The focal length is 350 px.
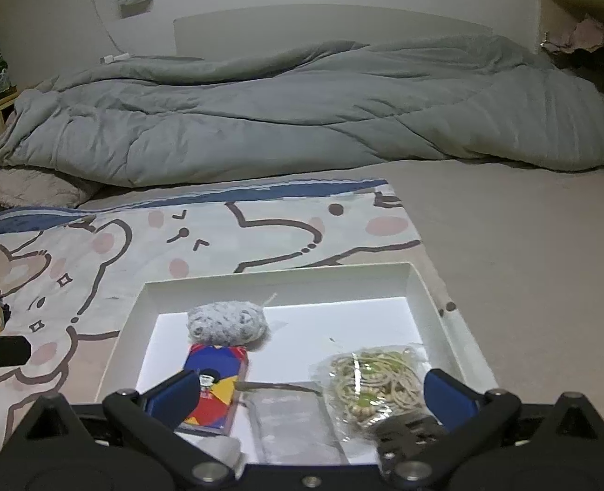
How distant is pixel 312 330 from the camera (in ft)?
1.19

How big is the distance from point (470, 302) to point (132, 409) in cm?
41.4

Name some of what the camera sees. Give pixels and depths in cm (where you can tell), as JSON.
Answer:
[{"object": "clear packet", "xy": [293, 419]}, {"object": "colourful card box", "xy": [216, 373], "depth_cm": 29.8}, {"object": "shallow white box", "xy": [274, 276], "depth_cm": 38.2}, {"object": "grey yarn ball", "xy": [227, 322], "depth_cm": 33.4}]

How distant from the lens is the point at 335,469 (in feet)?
0.17

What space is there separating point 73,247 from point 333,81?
68.1cm

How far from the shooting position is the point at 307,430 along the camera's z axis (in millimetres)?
245

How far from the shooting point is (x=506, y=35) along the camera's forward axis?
39.79 inches

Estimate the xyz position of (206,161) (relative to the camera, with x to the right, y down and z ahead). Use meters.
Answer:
(-0.204, -0.183, 0.710)

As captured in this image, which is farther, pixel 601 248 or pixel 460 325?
pixel 601 248

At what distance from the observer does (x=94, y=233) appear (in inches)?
21.38

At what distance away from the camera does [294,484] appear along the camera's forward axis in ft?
0.16

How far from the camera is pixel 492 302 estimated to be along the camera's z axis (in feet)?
1.29

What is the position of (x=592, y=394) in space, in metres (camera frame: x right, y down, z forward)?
(0.321, 0.154, 0.254)

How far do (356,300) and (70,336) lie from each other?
0.37m

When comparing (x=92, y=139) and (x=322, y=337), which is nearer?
(x=322, y=337)

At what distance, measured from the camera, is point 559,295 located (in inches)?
15.21

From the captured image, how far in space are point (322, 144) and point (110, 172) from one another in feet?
1.58

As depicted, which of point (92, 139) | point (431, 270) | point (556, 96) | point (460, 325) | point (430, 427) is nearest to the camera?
point (430, 427)
